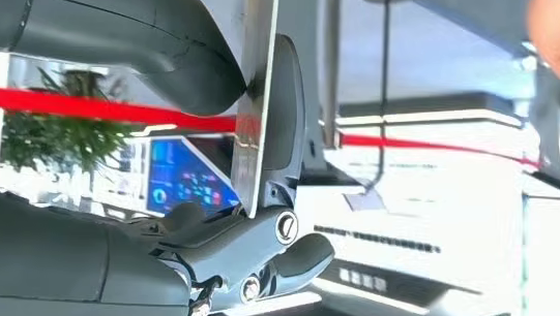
Estimate, in the real 3D scene, the distance from the spot at pixel <388, 294> to the spot at pixel <390, 272>. Use m. Format: JSON
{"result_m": 0.28}
Estimate the distance that separates the spot at pixel <392, 297> and the spot at pixel <512, 128>. Use m. Format: JSON
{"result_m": 2.49}
what depth is the spot at pixel <392, 297> at
Use m. Format: JSON
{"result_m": 5.68}
What distance separates the spot at pixel <390, 272> from the camera? Use m. Format: JSON
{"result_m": 5.71}
Tell me the distance from the viewpoint to the spot at pixel <388, 294>. Use m. Format: JSON
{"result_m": 5.70}
Tell me the distance from the camera to the spot at pixel <452, 190>. Use m. Format: JSON
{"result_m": 5.28}
Compute the depth of the spot at pixel <400, 293> in camera coordinates. Use m. Format: JSON
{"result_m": 5.61}
